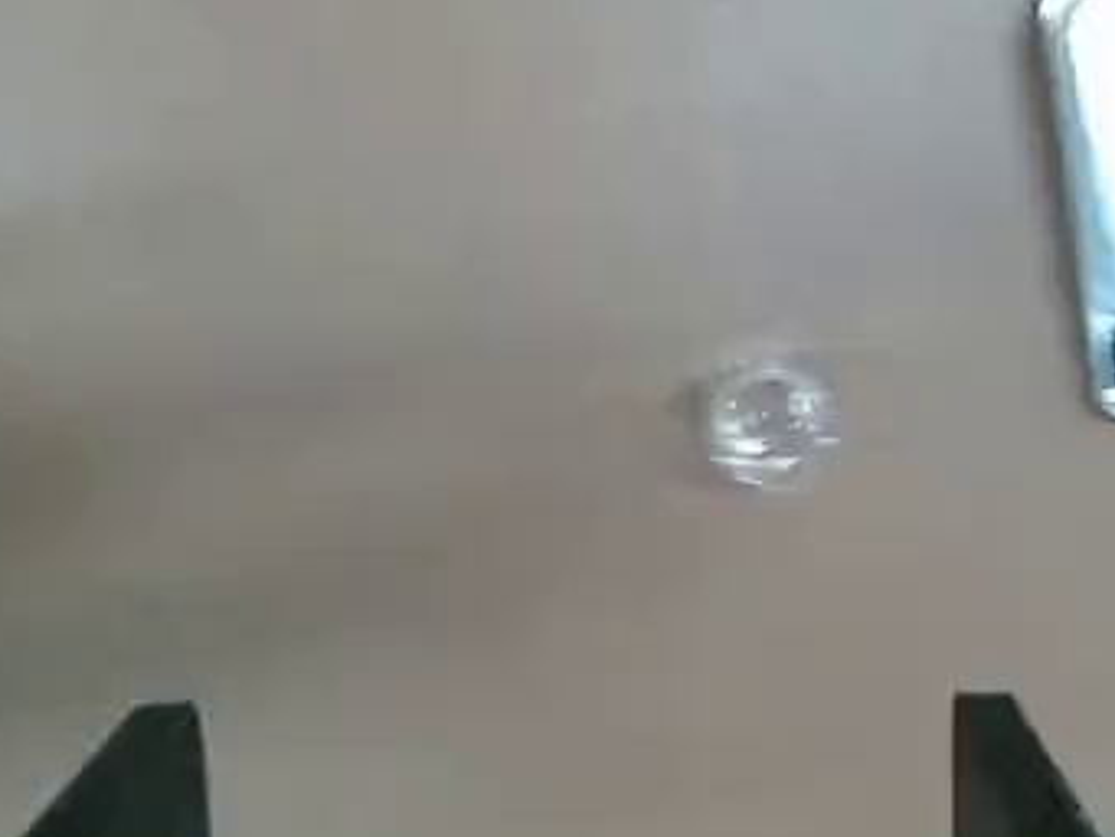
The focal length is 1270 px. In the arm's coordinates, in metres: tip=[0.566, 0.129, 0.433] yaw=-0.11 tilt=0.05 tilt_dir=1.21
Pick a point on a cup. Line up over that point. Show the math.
Cup: pixel (766, 420)
Going straight down, the gripper lands at: (634, 321)
Gap right in the picture ≈ 0.060 m
Gap up in the picture ≈ -0.047 m
Picture right, in the arm's axes = (cos(yaw), sin(yaw)) = (cos(-0.11), sin(-0.11)) = (0.994, -0.110)
Picture up, in the arm's axes = (-sin(yaw), cos(yaw)) = (0.110, 0.994)
Move = gap right × picture right + gap up × picture up = 0.060 × (0.994, -0.110) + (-0.047) × (0.110, 0.994) = (0.054, -0.053) m
Goal = tip + move = (0.566, 0.129) + (0.054, -0.053) = (0.620, 0.076) m
Distance to move = √(0.054² + (-0.053)²) = 0.076 m
Already lined up (within 0.02 m)? 0.076 ≥ 0.02, so no
